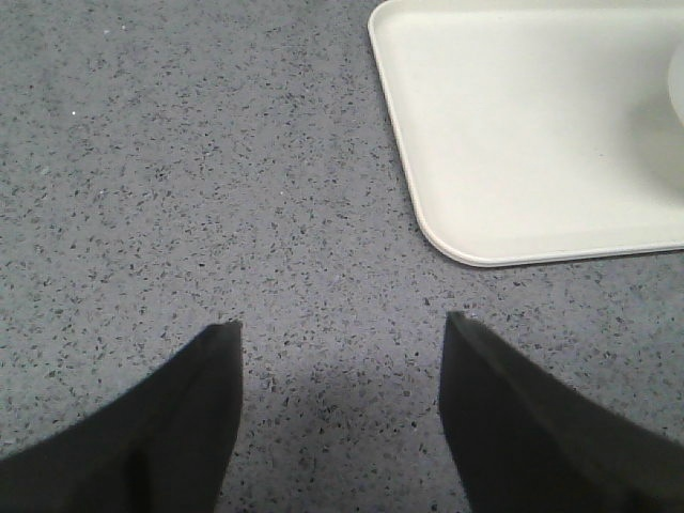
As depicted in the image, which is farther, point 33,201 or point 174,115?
point 174,115

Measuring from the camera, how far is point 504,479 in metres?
0.087

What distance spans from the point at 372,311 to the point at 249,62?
19.1cm

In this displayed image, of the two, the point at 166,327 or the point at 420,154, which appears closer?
the point at 166,327

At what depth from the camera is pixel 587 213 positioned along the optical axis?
30.2 centimetres

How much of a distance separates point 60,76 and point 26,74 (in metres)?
0.021

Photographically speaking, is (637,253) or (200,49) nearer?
(637,253)

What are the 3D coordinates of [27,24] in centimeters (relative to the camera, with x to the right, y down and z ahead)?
(-21.0, -13.9, 35.1)

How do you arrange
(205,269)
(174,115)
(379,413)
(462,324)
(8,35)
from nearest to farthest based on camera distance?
(462,324), (379,413), (205,269), (174,115), (8,35)

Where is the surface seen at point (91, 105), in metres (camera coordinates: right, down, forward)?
(-0.151, -0.077, 0.317)

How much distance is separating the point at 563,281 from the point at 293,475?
0.548ft

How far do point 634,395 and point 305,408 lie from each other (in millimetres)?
155

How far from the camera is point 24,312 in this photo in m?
0.246

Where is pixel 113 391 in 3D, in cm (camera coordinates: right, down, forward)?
(-10.0, 6.9, 23.1)

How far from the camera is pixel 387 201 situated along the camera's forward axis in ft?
0.973

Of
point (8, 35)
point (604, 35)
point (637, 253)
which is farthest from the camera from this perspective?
point (604, 35)

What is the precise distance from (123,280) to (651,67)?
374 millimetres

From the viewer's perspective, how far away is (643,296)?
0.277m

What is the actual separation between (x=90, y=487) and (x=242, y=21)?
1.175 ft

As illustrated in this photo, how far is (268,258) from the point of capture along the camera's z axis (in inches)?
10.70

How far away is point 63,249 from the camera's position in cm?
26.5

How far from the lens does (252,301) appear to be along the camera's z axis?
0.847 feet

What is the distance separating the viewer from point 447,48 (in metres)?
0.369
